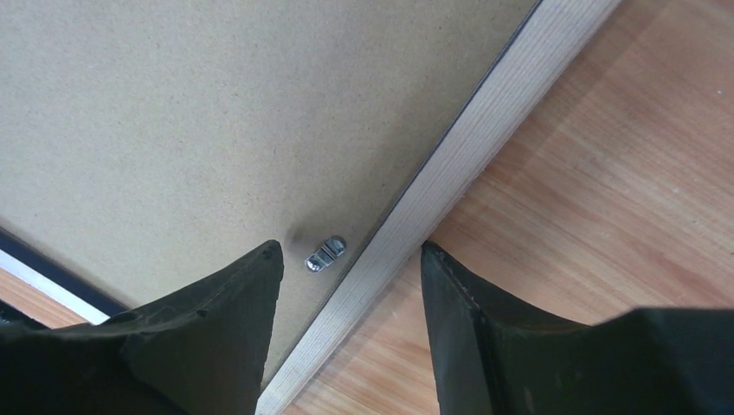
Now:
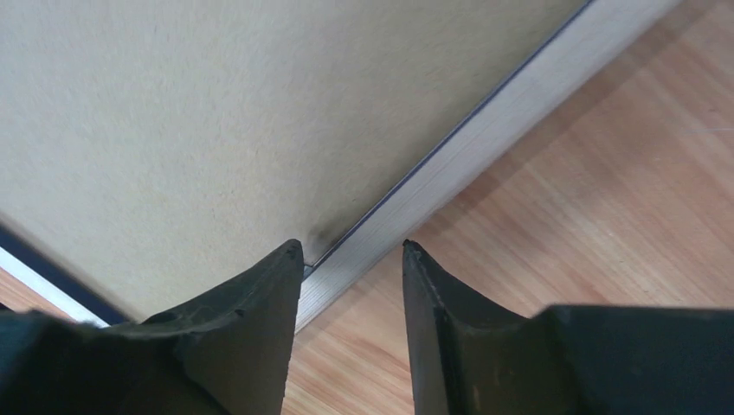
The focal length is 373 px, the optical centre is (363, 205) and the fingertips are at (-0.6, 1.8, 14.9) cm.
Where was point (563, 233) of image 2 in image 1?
[615, 196]
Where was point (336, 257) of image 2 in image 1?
[369, 253]
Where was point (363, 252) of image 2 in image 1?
[394, 247]
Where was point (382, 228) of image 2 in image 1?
[408, 220]
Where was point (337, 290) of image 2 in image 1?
[374, 290]
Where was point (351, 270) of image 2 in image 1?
[386, 268]
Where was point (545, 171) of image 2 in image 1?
[582, 129]
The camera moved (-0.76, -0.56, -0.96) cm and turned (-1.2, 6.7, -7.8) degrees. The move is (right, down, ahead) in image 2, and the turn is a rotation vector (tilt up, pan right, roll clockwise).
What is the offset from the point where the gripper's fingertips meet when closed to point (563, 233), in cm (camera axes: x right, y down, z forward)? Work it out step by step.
Same point in image 1: (615, 196)
Lens distortion: small, but the parallax is too slight for a reliable depth
Depth by eye ≈ 14.3 cm
Right of the camera = (x − centre x) × depth / focal length = (563 − 363) × 14.3 / 373 = 7.7 cm
Down from the camera = (y − centre y) × depth / focal length = (233 − 205) × 14.3 / 373 = 1.1 cm
From the fingertips = (right, down, depth) − fingertips = (7.7, 1.1, 14.3) − (-0.6, 1.8, 14.9) = (8.3, -0.7, -0.6) cm
Would the fingertips close on that exact spot? no
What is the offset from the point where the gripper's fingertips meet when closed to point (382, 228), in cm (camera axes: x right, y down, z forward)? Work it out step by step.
Same point in image 1: (408, 220)
Lens distortion: small
Corrected for the turn = (408, 220) rotated by (1.2, -6.7, 7.8) degrees = (362, 215)
Disparity in x = 362 − 382 = -20 px
Pixels from centre = 362 − 363 = -1 px
Depth = (focal length × move right − pixels from centre × move ahead) / disparity = (373 × (-0.76) − (-1) × (-0.96)) / (-20) = (-283.48 − 0.96) / (-20) = -284.44 / (-20) = 14.2 cm
Right of the camera = (x − centre x) × depth / focal length = (382 − 363) × 14.2 / 373 = 0.7 cm
Down from the camera = (y − centre y) × depth / focal length = (228 − 205) × 14.2 / 373 = 0.9 cm
From the fingertips = (right, down, depth) − fingertips = (0.7, 0.9, 14.2) − (-0.6, 1.8, 14.9) = (1.3, -0.9, -0.7) cm
Would the fingertips close on that exact spot? maybe
